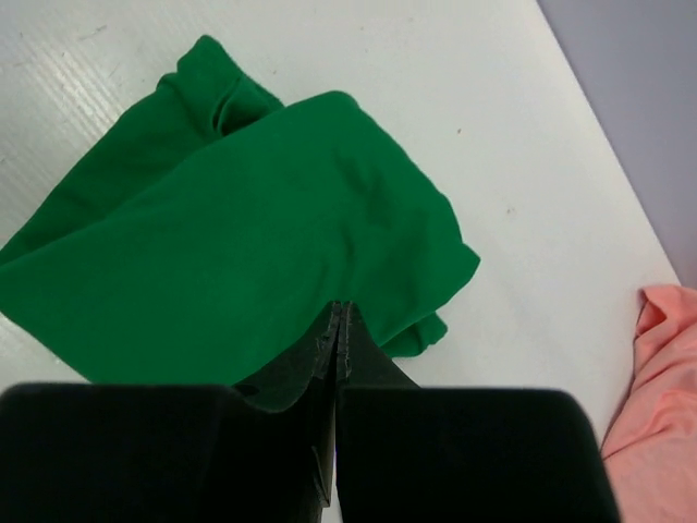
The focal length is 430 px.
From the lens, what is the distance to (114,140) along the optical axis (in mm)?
237

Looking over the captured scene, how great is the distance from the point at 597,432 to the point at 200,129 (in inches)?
17.37

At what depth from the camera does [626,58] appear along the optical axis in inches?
13.98

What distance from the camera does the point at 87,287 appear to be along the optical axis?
0.701 ft

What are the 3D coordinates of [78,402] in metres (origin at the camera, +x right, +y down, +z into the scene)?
(-0.022, 0.011, 0.033)

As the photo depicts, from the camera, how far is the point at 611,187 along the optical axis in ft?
1.376

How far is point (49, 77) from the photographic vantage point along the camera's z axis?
0.232m

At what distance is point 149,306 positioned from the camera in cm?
22.3

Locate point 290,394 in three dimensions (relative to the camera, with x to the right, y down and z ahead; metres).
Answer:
(-0.011, 0.023, 0.071)

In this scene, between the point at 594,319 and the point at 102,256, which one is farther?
the point at 594,319

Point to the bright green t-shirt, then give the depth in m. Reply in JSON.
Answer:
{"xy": [240, 251], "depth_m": 0.236}

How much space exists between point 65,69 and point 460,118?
0.268 metres

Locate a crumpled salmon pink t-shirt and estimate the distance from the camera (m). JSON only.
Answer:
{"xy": [659, 403], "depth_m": 0.421}

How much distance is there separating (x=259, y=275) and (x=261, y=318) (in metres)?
0.025

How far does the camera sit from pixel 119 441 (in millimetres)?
31

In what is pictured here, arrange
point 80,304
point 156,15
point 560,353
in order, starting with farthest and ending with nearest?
point 560,353
point 156,15
point 80,304

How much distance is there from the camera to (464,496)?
0.029m

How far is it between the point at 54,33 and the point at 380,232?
0.211 m

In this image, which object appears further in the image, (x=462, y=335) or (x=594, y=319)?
(x=594, y=319)
